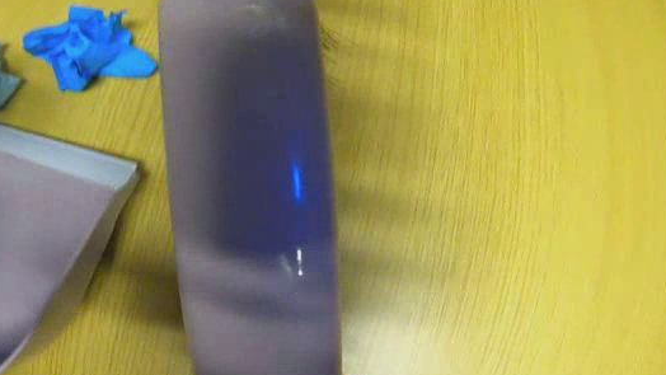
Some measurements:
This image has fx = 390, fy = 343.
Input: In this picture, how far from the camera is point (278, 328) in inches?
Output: 3.3
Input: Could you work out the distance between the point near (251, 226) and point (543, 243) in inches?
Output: 8.3
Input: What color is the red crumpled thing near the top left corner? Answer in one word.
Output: Blue
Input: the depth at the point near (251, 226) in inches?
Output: 3.2
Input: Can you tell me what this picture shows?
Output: A close-up, slightly blurry view of a smooth, shiny greyish-purple object over a yellowish wood-grain surface, with a crumpled blue item and part of a pale grey object to the left.
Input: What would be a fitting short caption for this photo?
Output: Items on a wooden tabletop
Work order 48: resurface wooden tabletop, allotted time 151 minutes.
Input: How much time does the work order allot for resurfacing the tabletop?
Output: The work order allots 151 minutes.
